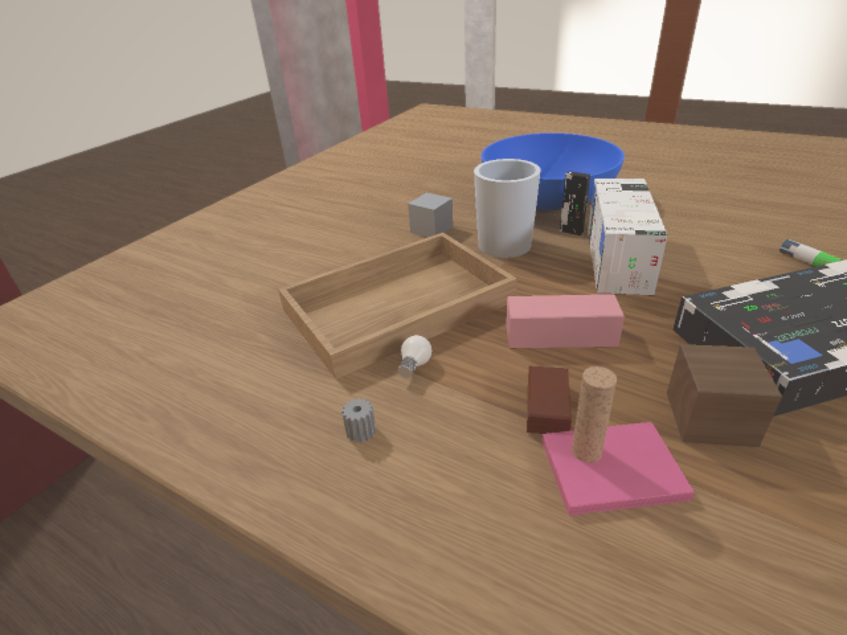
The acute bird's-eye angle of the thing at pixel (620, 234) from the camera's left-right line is 79°.
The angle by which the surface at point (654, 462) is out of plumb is 90°.
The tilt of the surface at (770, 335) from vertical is 90°.
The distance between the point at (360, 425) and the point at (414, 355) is 7.6 cm.
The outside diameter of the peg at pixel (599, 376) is 1.8 cm.
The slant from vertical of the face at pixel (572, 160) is 36°.
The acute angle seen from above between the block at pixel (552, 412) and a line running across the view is 80°.
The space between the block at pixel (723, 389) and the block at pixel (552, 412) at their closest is 6.9 cm.
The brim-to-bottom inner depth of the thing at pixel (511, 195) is 7.7 cm.
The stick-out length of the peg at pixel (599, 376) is 6.2 cm.
